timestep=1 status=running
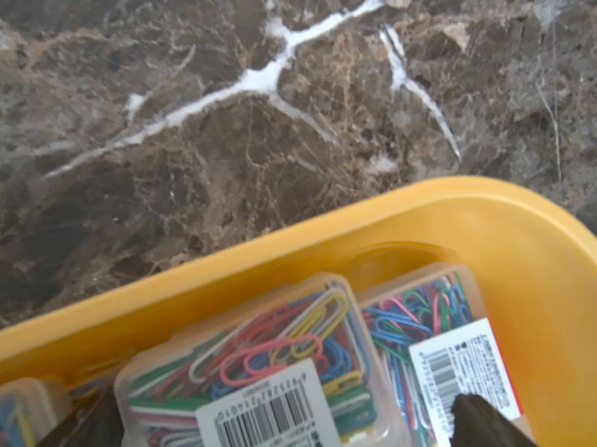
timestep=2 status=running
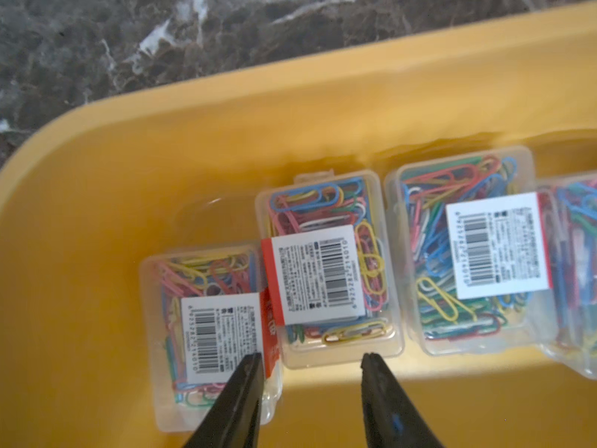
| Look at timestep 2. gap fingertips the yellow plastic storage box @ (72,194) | 9.5 centimeters |
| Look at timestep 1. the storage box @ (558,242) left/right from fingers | Right by 7.6 centimeters |
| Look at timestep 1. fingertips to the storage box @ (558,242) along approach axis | 2.4 centimeters |
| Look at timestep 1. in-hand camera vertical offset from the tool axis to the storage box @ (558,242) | Up by 3.4 centimeters |
